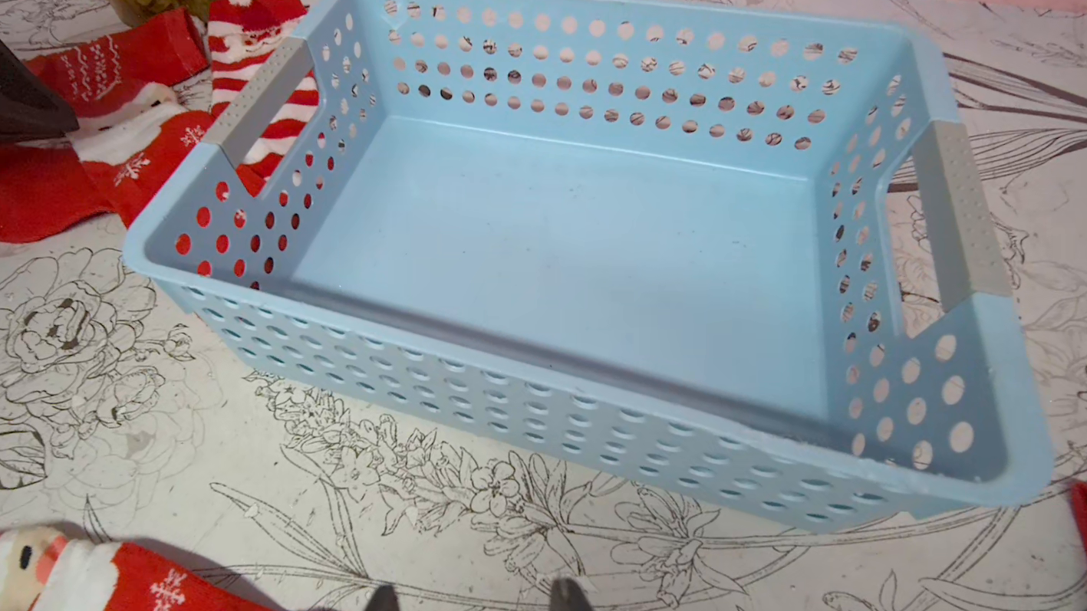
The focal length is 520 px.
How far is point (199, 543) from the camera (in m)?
0.217
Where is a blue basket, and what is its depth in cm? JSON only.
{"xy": [560, 242], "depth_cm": 28.6}
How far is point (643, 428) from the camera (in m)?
0.168
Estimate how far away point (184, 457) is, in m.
0.238
